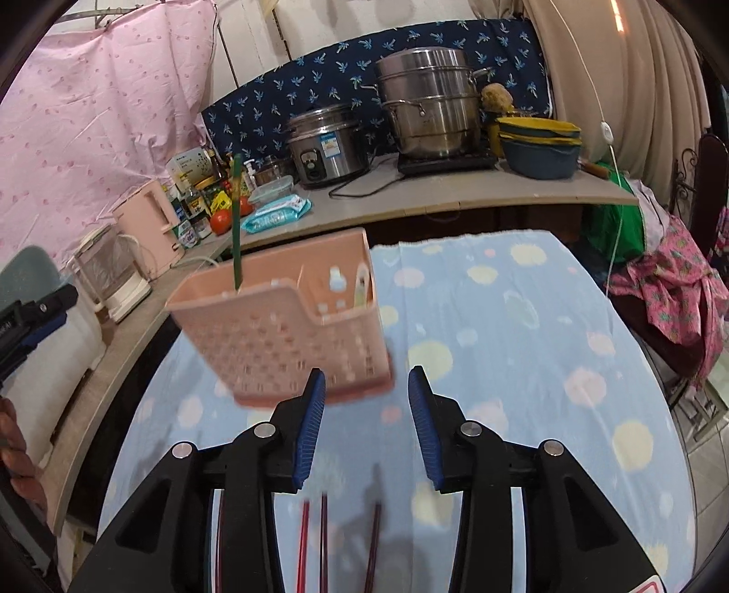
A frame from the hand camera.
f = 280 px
Seen from the camera, the spot at <375, 309> lies at a depth of 0.22 meters.
By my estimate, the spot at <207, 291> is 0.26 meters from the camera.
The spot at <457, 172> is at a depth of 0.69 meters.
In this image, the depth of the spot at <199, 197> is roughly 0.87 meters.
The straight-line distance between the spot at <389, 548> and the spot at <207, 291> is 0.29 meters.
The camera sees the spot at <218, 275> at a depth of 0.25 meters.
The depth at the spot at <389, 548> is 0.15 meters.
